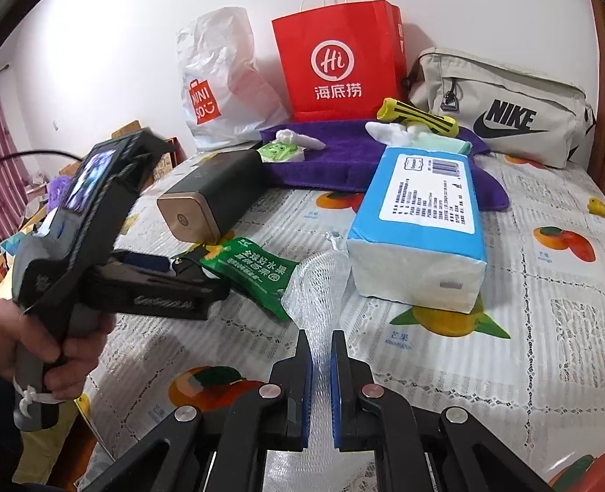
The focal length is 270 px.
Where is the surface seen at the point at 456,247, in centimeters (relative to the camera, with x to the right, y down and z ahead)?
(8.9, 0.0, 13.9)

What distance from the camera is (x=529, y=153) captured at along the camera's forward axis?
12.72 inches

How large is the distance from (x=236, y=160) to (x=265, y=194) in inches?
2.59

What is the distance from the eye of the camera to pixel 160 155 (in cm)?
13.9

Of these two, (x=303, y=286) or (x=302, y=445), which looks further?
(x=303, y=286)

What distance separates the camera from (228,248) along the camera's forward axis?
261 mm

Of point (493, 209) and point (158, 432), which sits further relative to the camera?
point (493, 209)

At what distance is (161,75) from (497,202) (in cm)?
100.6

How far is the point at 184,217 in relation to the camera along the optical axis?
279mm

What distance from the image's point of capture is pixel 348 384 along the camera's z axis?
7.7 cm

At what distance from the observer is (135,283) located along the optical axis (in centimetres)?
12.8

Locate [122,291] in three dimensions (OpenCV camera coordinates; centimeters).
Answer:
(-9.8, 2.2, 12.1)

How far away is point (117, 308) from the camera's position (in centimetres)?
11.9

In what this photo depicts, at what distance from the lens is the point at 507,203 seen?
0.788 feet

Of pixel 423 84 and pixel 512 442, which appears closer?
pixel 512 442

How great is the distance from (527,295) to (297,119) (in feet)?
1.749

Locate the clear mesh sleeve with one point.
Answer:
[316,286]

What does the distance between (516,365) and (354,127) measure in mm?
445
